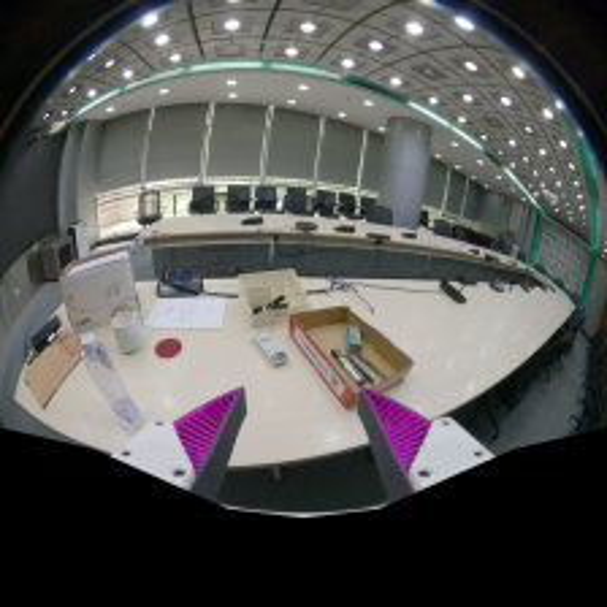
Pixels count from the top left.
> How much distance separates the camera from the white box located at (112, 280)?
around 23.3 inches
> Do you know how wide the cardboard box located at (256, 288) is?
around 8.6 inches
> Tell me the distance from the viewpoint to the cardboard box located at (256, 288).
around 32.6 inches
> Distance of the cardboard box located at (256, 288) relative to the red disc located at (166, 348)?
around 14.6 inches
